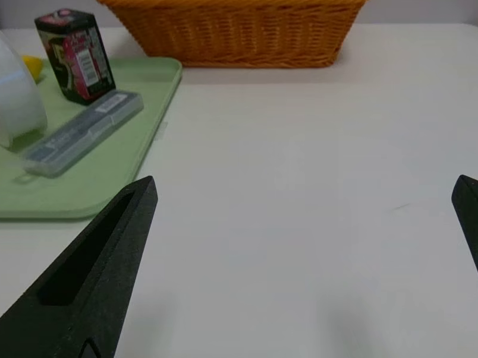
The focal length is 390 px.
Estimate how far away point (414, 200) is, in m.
0.28
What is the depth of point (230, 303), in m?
0.21
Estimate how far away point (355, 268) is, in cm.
23.2
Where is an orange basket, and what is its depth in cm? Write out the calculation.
Pixel: (217, 28)
Endpoints: (126, 28), (349, 28)
Span in the image = 349 - 126 = 223 px
Actual span: about 24.2 cm
Distance from the camera = focal length * actual span / span in the image = 390 * 24.2 / 223 = 42.3 cm
